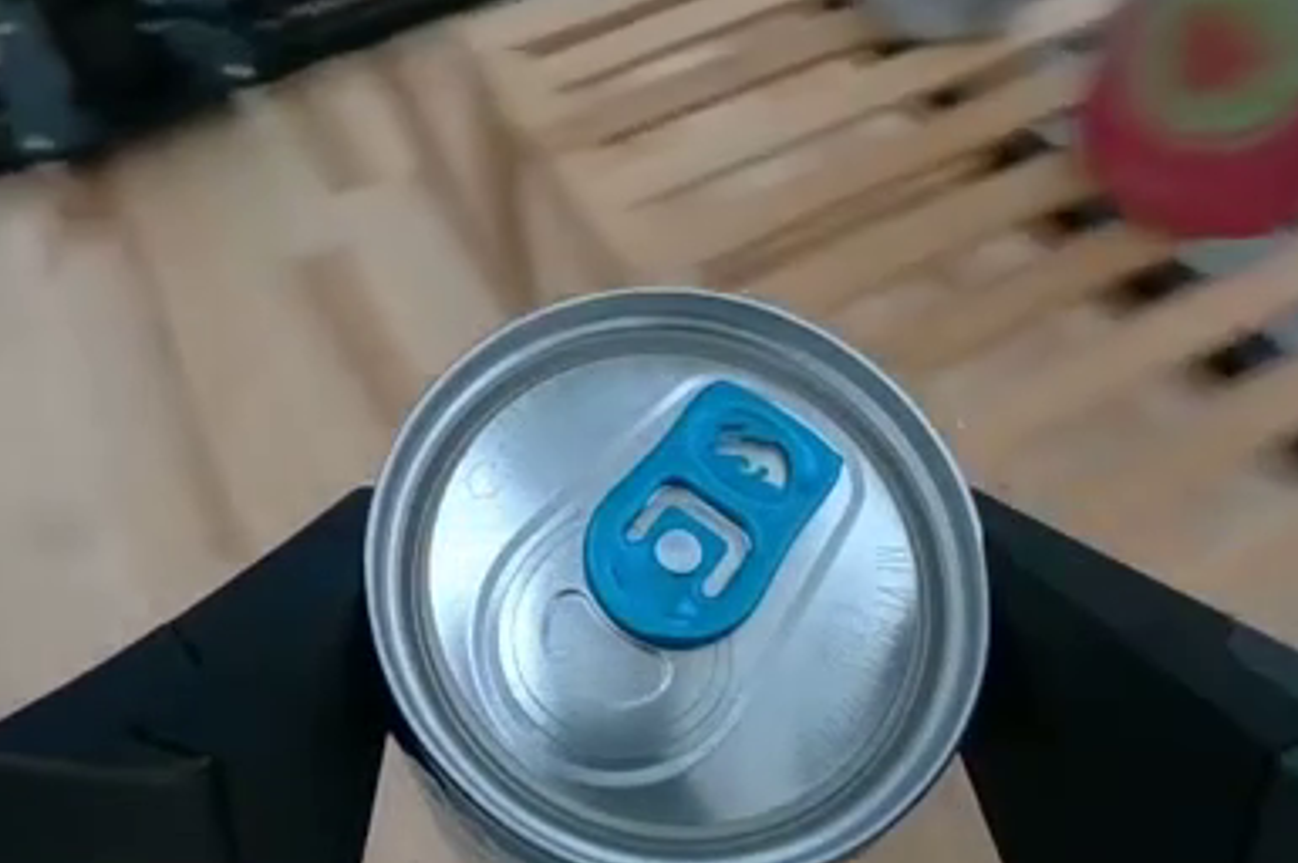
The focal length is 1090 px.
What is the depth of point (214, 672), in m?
0.07
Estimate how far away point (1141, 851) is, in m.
0.07
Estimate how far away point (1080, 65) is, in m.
0.32
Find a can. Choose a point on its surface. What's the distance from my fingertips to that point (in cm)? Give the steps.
Where the fingertips would meet: pixel (676, 526), depth ~ 10.9 cm
Can: pixel (682, 605), depth ~ 8.5 cm
Ahead = object depth - fingertip depth = 8.5 - 10.9 = -2.4 cm
Right of the fingertips ~ -0.2 cm
Down from the fingertips ~ 0.2 cm
Total distance = sqrt(ahead**2 + right**2 + down**2) = sqrt((-2.4)**2 + (-0.2)**2 + 0.2**2) = 2.4 cm
